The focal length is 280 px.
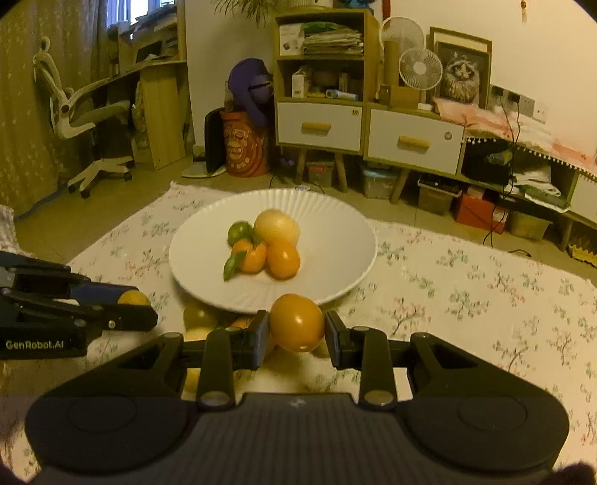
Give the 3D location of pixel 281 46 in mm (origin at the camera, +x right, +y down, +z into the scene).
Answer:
(-62, -870, 929)

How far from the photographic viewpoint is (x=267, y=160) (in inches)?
54.64

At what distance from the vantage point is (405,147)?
0.95 metres

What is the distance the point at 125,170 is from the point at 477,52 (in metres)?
2.05

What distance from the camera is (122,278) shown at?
28.4 centimetres

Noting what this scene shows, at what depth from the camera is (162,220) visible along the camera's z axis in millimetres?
390

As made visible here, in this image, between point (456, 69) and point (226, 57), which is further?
point (226, 57)

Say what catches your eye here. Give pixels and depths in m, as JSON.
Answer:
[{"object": "plate", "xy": [336, 239], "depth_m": 0.307}, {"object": "office chair", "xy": [86, 123], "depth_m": 1.166}, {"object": "floral cloth", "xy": [466, 299], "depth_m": 0.252}]

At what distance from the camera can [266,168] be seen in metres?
1.41

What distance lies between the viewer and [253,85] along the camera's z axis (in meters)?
1.09

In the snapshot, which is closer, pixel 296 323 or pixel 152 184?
pixel 296 323

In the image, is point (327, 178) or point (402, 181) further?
point (327, 178)

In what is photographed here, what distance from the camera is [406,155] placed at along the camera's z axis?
96.9 centimetres

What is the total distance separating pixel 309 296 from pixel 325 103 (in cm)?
98.9

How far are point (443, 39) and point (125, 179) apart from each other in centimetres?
193.3

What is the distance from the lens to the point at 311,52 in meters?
0.88

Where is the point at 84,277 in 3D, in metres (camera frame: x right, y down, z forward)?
(-0.161, 0.019, 0.165)

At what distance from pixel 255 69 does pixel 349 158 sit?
623 millimetres
